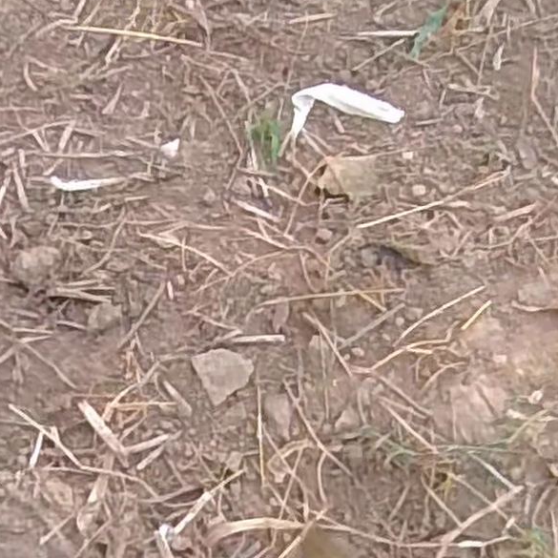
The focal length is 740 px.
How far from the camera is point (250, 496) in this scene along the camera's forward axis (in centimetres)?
48.2

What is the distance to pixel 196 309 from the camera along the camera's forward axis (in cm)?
53.6

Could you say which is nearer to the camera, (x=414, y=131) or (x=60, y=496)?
(x=60, y=496)

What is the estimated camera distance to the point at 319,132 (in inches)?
24.26

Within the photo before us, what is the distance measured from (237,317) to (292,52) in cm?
25.8

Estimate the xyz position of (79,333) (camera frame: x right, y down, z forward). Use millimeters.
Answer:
(-140, 38, 540)

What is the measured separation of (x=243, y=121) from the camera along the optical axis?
62.0 cm

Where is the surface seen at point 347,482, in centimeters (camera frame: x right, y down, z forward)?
(4.5, 13.2, 48.2)

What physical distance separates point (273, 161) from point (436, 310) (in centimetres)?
19.0

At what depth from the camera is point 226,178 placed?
0.604m

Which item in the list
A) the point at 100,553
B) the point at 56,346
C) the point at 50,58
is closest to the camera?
the point at 100,553

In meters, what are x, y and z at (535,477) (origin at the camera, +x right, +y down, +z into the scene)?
(0.162, 0.126, 0.459)

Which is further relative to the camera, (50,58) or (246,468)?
(50,58)

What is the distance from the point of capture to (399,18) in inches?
25.90

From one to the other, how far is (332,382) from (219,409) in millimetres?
78

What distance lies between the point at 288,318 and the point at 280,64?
248 mm

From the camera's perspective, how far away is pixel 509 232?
543 millimetres

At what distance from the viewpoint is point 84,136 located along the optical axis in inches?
24.71

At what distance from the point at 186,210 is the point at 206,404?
0.537 feet

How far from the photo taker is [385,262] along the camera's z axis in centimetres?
52.4

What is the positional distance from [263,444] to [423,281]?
157mm

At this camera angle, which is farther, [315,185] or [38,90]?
[38,90]

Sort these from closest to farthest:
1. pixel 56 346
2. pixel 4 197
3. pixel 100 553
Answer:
pixel 100 553, pixel 56 346, pixel 4 197
